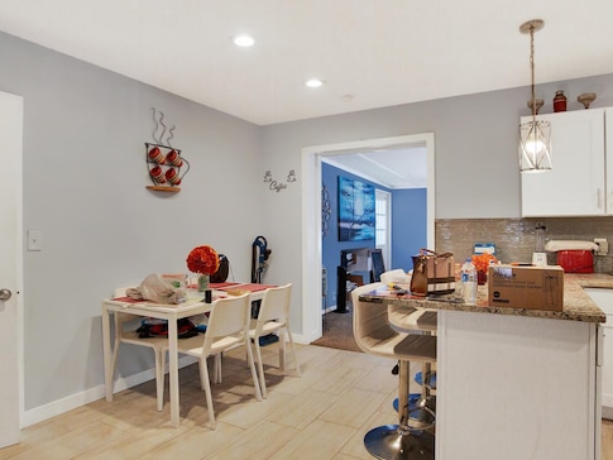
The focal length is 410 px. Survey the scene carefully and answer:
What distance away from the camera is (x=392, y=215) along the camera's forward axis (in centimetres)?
999

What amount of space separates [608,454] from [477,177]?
7.26 feet

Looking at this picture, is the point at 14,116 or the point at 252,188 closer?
the point at 14,116

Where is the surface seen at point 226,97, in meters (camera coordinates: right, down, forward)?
(-0.74, -1.23, 3.84)

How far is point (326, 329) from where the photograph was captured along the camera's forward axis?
206 inches

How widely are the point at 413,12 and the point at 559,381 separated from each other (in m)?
2.02

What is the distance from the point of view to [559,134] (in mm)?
3172

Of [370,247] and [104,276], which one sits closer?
[104,276]

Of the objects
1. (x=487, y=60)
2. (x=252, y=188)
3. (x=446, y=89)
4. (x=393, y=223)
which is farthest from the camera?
(x=393, y=223)

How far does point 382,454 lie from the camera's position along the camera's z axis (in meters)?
2.28

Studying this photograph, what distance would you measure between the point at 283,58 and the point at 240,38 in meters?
0.42

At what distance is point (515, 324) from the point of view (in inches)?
72.0

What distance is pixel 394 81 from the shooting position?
344 centimetres

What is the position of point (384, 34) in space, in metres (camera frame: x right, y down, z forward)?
(0.50, -1.23, 2.63)

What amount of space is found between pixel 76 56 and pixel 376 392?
3318 millimetres

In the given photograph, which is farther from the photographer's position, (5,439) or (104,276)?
(104,276)

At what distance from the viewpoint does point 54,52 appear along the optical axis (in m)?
2.83

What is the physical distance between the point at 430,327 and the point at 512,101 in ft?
7.59

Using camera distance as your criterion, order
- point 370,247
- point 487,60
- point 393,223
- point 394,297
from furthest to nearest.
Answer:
point 393,223
point 370,247
point 487,60
point 394,297

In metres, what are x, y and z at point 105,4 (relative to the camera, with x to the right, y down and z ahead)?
(-1.10, -1.24, 2.27)

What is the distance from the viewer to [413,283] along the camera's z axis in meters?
2.16

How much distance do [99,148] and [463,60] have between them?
2.77 metres

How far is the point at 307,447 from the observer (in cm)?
238
